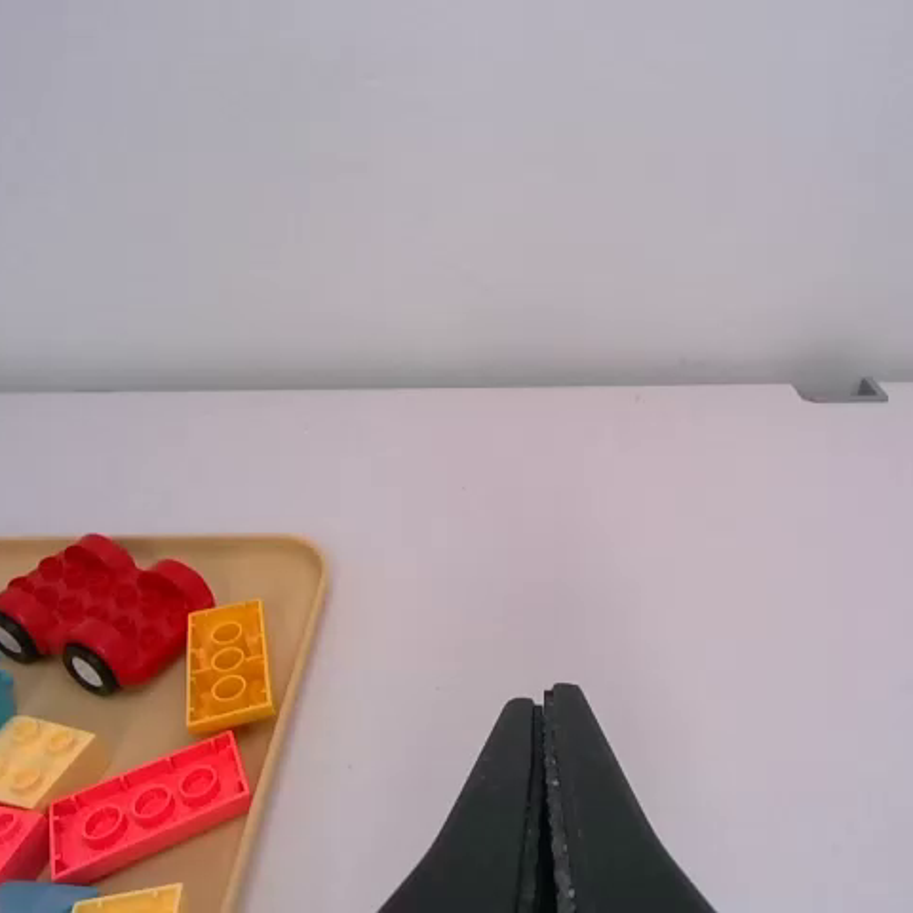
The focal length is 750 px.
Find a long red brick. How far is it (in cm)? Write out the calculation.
Location: (151, 807)
Edge pixels: (128, 770), (162, 851)
Apparent size = √((162 - 128)² + (851 - 770)²) = 88 px
Real size ≈ 3.3 cm
Distance from the camera = focal length · real size / apparent size = 750 · 3.3 / 88 = 28.1 cm
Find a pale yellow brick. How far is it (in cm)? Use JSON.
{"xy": [23, 759], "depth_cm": 27.4}
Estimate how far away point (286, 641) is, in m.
0.351
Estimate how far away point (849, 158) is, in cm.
51.5
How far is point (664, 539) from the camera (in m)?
0.421
